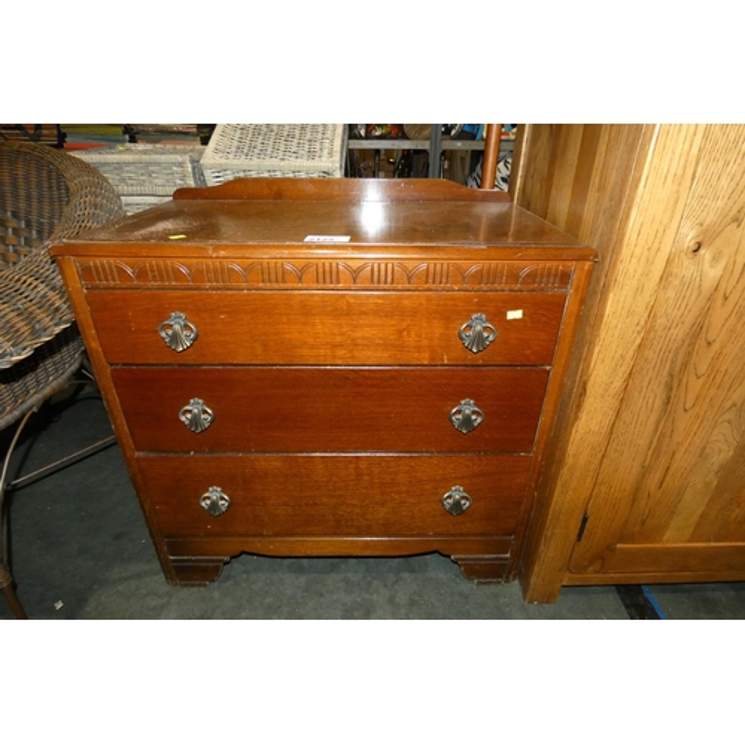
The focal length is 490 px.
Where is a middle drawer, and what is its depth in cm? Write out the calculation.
Position in the image: (333, 409)
Edge pixels: (124, 409), (538, 409)
Span in the image = 538 - 124 = 414 px
True span ≈ 64.3 cm
Depth = focal length · true span / span in the image = 490 · 64.3 / 414 = 76.1 cm
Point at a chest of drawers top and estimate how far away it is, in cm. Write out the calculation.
Position in the image: (331, 224)
Edge pixels: (54, 251), (590, 251)
Span in the image = 590 - 54 = 536 px
True span ≈ 84.7 cm
Depth = focal length · true span / span in the image = 490 · 84.7 / 536 = 77.4 cm
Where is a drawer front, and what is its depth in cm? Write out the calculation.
Position in the image: (324, 327)
Edge pixels: (96, 327), (556, 331)
Span in the image = √((556 - 96)² + (331 - 327)²) = 460 px
True span ≈ 65.7 cm
Depth = focal length · true span / span in the image = 490 · 65.7 / 460 = 70.0 cm
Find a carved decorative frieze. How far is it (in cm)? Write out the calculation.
Position in the image: (324, 271)
Edge pixels: (78, 267), (569, 276)
Span in the image = √((569 - 78)² + (276 - 267)²) = 491 px
True span ≈ 67.0 cm
Depth = focal length · true span / span in the image = 490 · 67.0 / 491 = 66.9 cm
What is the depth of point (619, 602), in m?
0.928
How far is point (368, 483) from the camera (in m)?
0.831
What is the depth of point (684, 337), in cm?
68.8
